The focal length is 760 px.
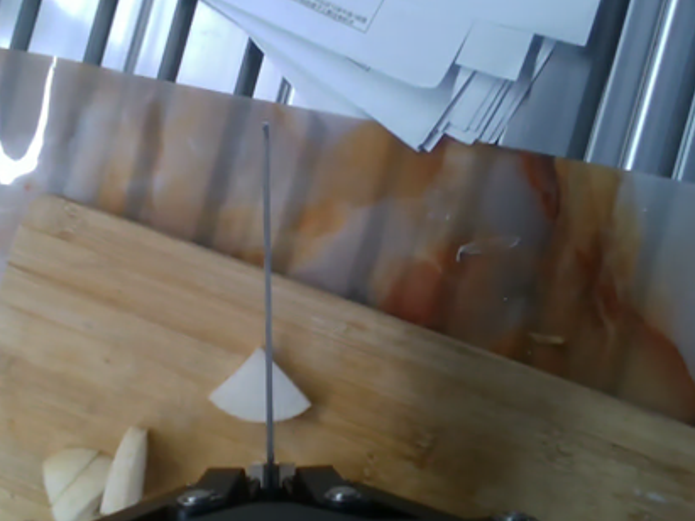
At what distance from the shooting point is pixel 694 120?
361 millimetres

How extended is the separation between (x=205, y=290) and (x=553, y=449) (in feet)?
0.554

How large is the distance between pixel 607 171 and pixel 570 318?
6.9 centimetres

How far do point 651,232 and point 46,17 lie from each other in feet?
1.018

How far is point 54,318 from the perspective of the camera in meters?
0.352

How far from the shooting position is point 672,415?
0.352m

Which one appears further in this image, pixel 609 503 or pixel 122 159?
pixel 122 159

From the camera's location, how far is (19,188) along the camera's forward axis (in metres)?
0.374

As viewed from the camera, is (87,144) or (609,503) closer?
(609,503)

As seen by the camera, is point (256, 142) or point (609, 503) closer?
point (609, 503)

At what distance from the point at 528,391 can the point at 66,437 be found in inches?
8.32

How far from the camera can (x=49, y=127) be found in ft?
1.229

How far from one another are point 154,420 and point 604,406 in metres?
0.199

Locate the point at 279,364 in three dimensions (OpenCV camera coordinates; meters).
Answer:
(-0.031, 0.048, 0.347)

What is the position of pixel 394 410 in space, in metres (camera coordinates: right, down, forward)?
(0.021, 0.067, 0.342)

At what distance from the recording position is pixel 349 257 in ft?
1.190

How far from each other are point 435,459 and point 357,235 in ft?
0.351

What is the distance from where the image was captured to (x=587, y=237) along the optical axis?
1.175 feet

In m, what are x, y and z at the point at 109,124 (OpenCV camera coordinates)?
(-0.119, -0.068, 0.373)

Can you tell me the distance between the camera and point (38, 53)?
0.378 meters

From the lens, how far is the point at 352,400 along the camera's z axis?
344mm
